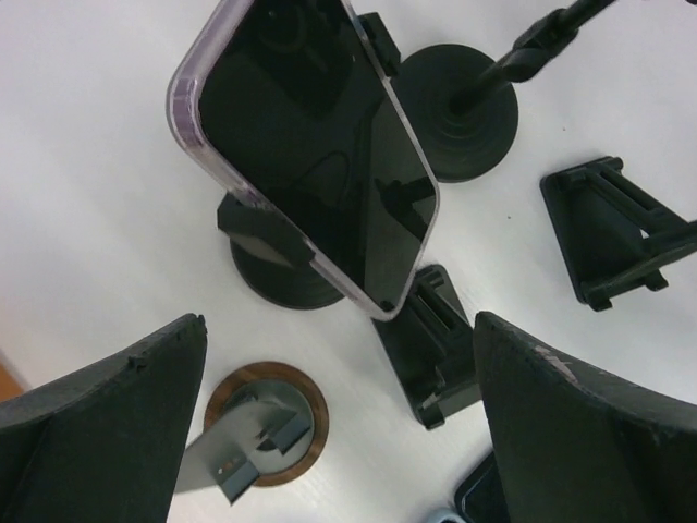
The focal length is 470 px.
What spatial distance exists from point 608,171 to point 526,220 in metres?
0.072

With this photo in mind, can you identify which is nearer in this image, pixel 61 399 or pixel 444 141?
pixel 61 399

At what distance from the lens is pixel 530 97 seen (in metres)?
0.399

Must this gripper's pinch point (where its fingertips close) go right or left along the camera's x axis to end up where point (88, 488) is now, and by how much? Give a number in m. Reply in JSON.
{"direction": "left", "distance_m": 0.041}

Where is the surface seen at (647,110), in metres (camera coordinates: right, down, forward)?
(0.262, -0.132, 0.413)

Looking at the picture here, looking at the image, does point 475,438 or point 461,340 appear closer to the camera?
point 461,340

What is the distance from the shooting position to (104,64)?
355 mm

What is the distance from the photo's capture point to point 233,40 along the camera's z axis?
12.1 centimetres

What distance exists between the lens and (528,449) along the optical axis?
10.3cm

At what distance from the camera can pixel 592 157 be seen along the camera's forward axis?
1.325 ft

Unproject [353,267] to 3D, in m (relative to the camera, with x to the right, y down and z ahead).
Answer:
(0.002, 0.002, 0.187)

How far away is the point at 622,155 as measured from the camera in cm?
40.8

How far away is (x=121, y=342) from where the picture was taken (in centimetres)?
34.7

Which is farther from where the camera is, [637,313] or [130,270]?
[637,313]

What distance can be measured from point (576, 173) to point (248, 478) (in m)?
0.329

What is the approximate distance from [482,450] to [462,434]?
22mm

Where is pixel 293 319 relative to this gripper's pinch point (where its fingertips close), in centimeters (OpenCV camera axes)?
(-3.9, 2.6, 21.6)

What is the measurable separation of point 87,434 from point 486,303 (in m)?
0.344

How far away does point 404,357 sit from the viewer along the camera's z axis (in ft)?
1.199

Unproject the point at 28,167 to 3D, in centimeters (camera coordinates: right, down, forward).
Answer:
(-23.7, -7.0, 34.4)

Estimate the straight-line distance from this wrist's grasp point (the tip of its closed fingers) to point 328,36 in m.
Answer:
0.091

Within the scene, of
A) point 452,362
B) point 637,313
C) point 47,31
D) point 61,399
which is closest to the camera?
point 61,399

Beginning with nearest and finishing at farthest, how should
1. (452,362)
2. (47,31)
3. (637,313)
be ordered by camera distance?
(452,362), (47,31), (637,313)

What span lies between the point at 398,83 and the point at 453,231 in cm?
12.5

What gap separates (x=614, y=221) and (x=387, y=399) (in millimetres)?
233

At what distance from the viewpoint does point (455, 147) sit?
1.225 ft

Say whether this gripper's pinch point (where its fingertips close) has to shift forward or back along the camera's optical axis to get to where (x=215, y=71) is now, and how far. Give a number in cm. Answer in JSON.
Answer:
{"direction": "back", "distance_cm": 3.1}
